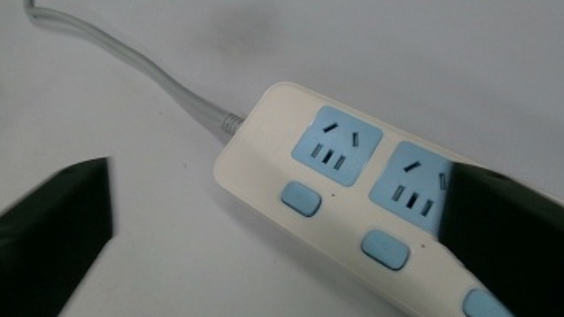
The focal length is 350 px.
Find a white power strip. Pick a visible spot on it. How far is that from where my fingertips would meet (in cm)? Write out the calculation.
Where the fingertips would meet: at (266, 165), depth ≈ 11.2 cm
White power strip: at (343, 177), depth ≈ 16.4 cm
Ahead = object depth − fingertip depth = 16.4 − 11.2 = 5.2 cm
Right of the fingertips ≈ 4.0 cm
Down from the fingertips ≈ 0.9 cm
Distance = √(ahead² + right² + down²) = √(5.2² + 4.0² + 0.9²) = 6.6 cm
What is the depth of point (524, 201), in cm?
7.0
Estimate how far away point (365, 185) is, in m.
0.16
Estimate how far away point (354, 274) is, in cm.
14.8
